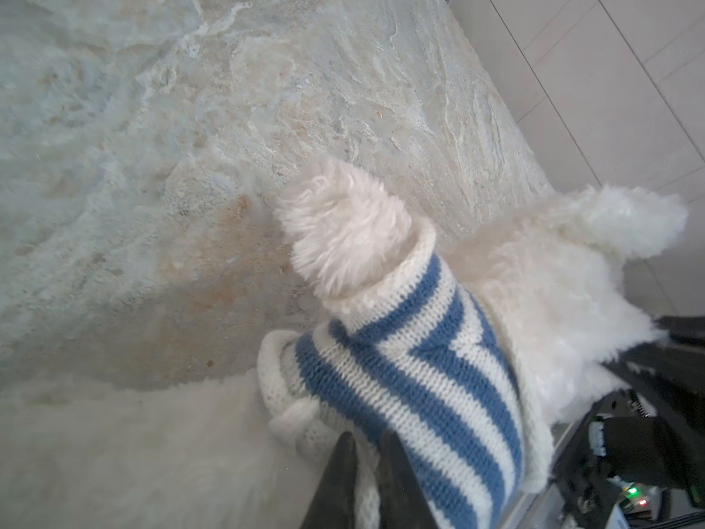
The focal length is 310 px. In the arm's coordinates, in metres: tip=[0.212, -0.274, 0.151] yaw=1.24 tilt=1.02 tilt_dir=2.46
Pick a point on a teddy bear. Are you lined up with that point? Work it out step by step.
Teddy bear: at (461, 346)
Where the gripper would land, going straight down: (259, 443)
Gap right in the picture ≈ 0.025 m
Gap up in the picture ≈ 0.028 m
Picture right, in the arm's axes = (cos(yaw), sin(yaw)) = (cos(1.24), sin(1.24)) = (0.325, 0.946)
Picture up, in the arm's axes = (-sin(yaw), cos(yaw)) = (-0.946, 0.325)
Move = gap right × picture right + gap up × picture up = 0.025 × (0.325, 0.946) + 0.028 × (-0.946, 0.325) = (-0.018, 0.033) m
Goal = tip + move = (0.212, -0.274) + (-0.018, 0.033) = (0.194, -0.241) m
Distance to move = √((-0.018)² + 0.033²) = 0.038 m
Lined up (within 0.02 m)? 0.038 ≥ 0.02, so no
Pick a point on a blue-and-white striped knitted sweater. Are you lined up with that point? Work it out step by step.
Blue-and-white striped knitted sweater: at (402, 365)
Where the gripper would land, going straight down: (259, 443)
Gap right in the picture ≈ 0.006 m
Gap up in the picture ≈ 0.021 m
Picture right, in the arm's axes = (cos(yaw), sin(yaw)) = (cos(1.24), sin(1.24)) = (0.325, 0.946)
Picture up, in the arm's axes = (-sin(yaw), cos(yaw)) = (-0.946, 0.325)
Move = gap right × picture right + gap up × picture up = 0.006 × (0.325, 0.946) + 0.021 × (-0.946, 0.325) = (-0.018, 0.013) m
Goal = tip + move = (0.212, -0.274) + (-0.018, 0.013) = (0.194, -0.261) m
Distance to move = √((-0.018)² + 0.013²) = 0.022 m
Lined up (within 0.02 m)? 0.022 ≥ 0.02, so no
